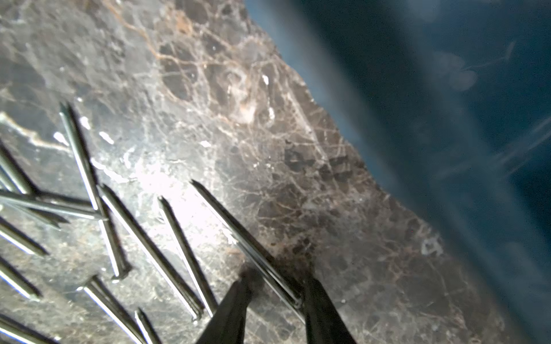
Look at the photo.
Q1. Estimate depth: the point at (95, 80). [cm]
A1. 8 cm

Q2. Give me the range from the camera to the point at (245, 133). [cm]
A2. 8 cm

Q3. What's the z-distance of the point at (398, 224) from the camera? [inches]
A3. 4 in

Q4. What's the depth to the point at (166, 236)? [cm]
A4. 9 cm

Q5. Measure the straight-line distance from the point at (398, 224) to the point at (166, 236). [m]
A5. 0.11 m

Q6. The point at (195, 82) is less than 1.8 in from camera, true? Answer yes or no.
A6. no

